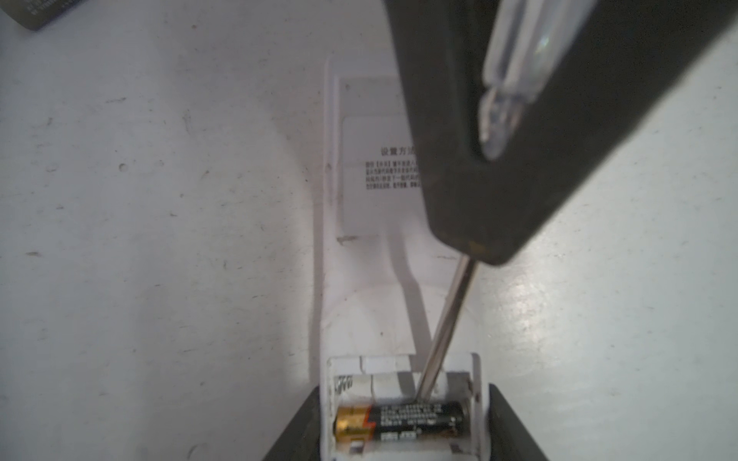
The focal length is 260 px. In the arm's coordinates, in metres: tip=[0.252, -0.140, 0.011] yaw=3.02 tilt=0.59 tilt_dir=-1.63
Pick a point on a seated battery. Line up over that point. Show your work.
Seated battery: at (399, 423)
Spot straight below the gripper: (396, 402)
Offset right in the image ≈ 0.002 m
Offset up in the image ≈ 0.002 m
Image right, in the arm's axes = (cos(yaw), sin(yaw)) = (cos(3.02), sin(3.02)) = (-0.993, 0.121)
Image up, in the arm's axes = (-sin(yaw), cos(yaw)) = (-0.121, -0.993)
Move = offset right × image right + offset up × image up = 0.002 × (-0.993, 0.121) + 0.002 × (-0.121, -0.993) = (-0.002, -0.002) m
New position = tip + move = (0.252, -0.140) + (-0.002, -0.002) = (0.250, -0.142) m
Distance to move = √((-0.002)² + (-0.002)²) = 0.003 m
Lined up before moving (within 0.02 m)? 0.003 < 0.02, so yes
